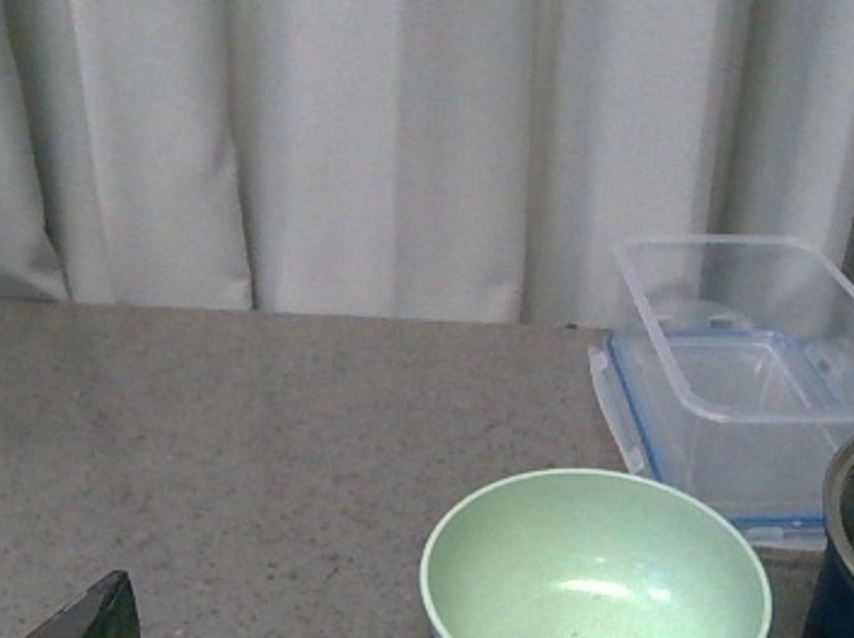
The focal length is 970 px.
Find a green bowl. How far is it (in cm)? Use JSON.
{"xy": [598, 607], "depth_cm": 42.8}
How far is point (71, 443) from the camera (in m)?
0.563
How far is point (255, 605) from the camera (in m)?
0.445
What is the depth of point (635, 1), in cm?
57.2
